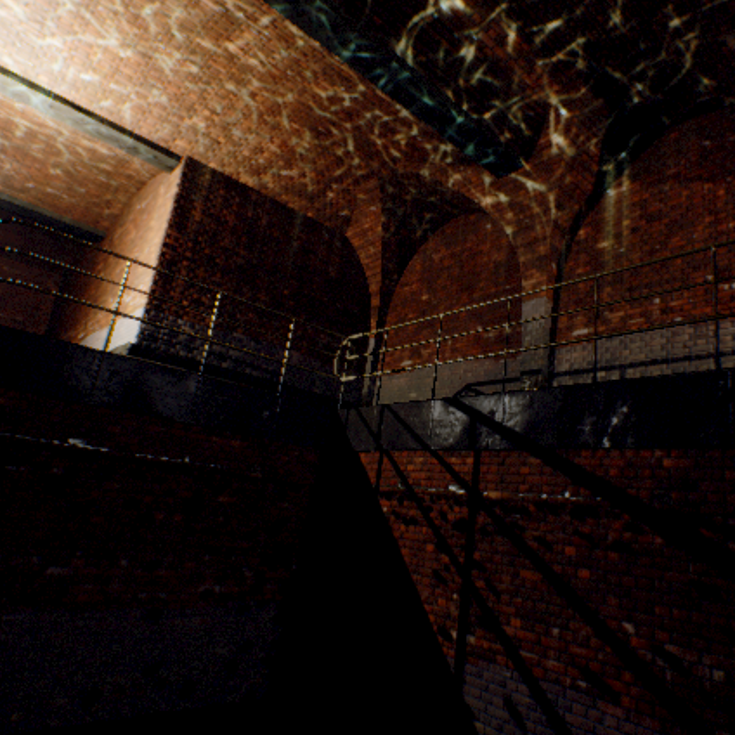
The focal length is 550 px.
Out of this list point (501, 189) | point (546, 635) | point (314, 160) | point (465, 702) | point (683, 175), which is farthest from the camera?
point (314, 160)

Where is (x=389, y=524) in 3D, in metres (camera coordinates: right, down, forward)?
(0.34, 2.17, 7.74)

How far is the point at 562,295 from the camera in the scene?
9092mm

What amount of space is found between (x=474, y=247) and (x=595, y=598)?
7.68 metres

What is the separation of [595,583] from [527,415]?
190 cm

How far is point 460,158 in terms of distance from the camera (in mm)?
9527

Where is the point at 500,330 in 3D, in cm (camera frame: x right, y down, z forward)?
(249, -69, 1004)

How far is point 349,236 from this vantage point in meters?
12.8

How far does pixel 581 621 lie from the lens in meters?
5.20

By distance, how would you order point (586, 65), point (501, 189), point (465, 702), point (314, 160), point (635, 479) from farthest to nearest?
point (314, 160) > point (501, 189) > point (586, 65) > point (465, 702) > point (635, 479)

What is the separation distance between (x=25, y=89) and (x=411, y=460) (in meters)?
8.55

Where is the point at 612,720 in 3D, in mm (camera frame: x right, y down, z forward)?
(2182, 3117, 4750)

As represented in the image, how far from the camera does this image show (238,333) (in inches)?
434

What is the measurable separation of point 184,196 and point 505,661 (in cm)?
929

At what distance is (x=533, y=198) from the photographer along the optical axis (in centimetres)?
926

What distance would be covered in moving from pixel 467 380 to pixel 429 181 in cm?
392

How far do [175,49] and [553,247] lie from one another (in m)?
6.69

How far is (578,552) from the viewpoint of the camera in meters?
5.40

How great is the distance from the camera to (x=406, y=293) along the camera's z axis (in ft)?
41.4

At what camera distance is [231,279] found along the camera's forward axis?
11.1 meters

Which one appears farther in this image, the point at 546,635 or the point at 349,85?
the point at 349,85

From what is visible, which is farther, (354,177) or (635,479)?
(354,177)

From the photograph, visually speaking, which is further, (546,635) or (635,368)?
(635,368)
